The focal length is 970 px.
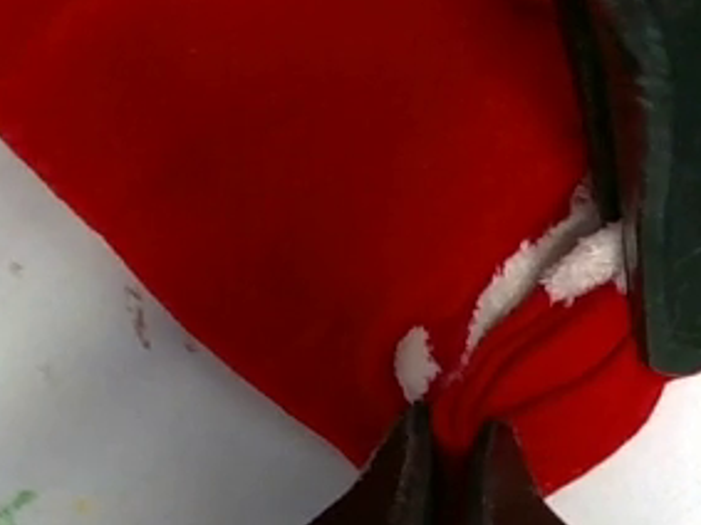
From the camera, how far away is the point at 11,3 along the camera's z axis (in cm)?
13.4

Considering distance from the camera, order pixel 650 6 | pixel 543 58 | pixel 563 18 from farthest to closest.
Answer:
pixel 543 58
pixel 563 18
pixel 650 6

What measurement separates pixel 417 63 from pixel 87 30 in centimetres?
4.7

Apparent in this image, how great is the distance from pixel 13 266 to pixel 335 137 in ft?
0.157

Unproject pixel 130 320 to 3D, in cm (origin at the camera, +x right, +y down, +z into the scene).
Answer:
(-3.0, 0.8, 14.1)

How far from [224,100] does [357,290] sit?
0.033 m

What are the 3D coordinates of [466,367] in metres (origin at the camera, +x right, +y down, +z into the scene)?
(0.018, 0.016, 0.147)

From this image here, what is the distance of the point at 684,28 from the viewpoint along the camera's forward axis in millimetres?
96

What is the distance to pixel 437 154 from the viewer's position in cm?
15.1

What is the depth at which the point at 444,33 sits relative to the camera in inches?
6.01

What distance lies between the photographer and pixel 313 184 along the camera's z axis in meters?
0.146

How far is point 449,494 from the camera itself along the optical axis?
0.108 metres

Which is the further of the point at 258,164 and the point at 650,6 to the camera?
the point at 258,164

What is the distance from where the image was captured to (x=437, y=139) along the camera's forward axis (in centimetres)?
15.1

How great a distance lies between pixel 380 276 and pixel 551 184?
31mm

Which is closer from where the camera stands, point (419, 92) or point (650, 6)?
point (650, 6)

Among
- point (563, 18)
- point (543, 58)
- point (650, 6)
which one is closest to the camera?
point (650, 6)

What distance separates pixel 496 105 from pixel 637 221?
0.131 feet

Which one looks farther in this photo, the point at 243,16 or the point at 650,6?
the point at 243,16

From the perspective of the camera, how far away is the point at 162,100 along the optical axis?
140 millimetres

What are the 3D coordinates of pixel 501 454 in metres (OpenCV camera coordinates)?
(0.019, 0.025, 0.122)

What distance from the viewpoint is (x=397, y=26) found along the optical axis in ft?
0.496
